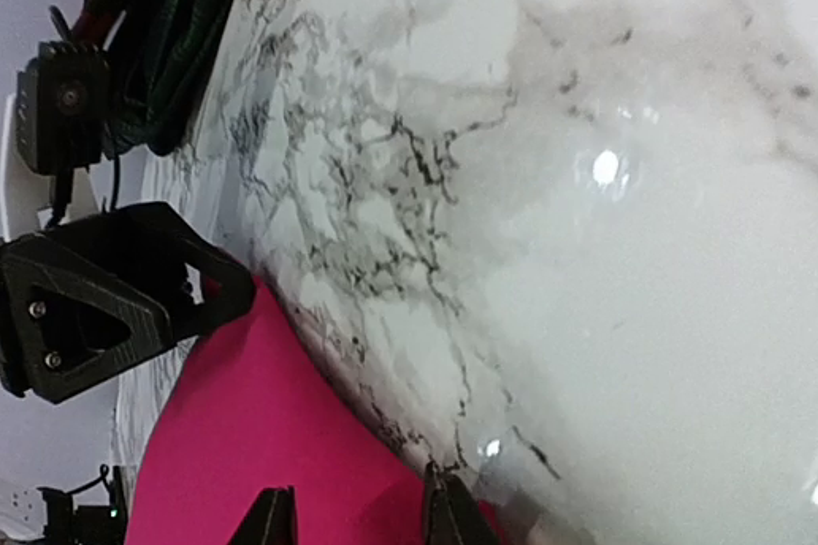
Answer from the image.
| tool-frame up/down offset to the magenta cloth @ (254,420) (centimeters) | down by 4 |
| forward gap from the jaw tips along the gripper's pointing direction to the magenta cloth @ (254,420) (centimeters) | 7 |
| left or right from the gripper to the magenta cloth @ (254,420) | left |
